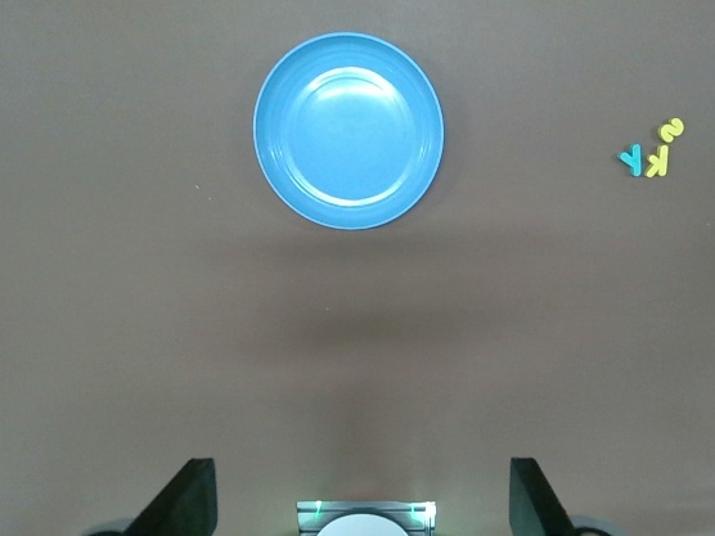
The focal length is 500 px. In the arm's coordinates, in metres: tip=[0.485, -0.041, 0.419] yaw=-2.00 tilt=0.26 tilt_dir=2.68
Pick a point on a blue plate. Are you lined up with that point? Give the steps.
Blue plate: pixel (349, 129)
Spot straight below the gripper: (388, 208)
Gap right in the image: about -0.040 m
Gap up in the image: about 0.085 m
Image right, in the arm's axes = (cos(yaw), sin(yaw)) = (cos(-2.00), sin(-2.00)) = (-0.416, -0.909)
Image up, in the arm's axes = (-sin(yaw), cos(yaw)) = (0.909, -0.416)
Move = gap right * image right + gap up * image up = -0.040 * (-0.416, -0.909) + 0.085 * (0.909, -0.416) = (0.094, 0.001) m
Goal = tip + move = (0.485, -0.041) + (0.094, 0.001) = (0.579, -0.040) m
Distance to move = sqrt(0.094^2 + 0.001^2) = 0.094 m
Lined up (within 0.02 m)? 0.094 >= 0.02, so no
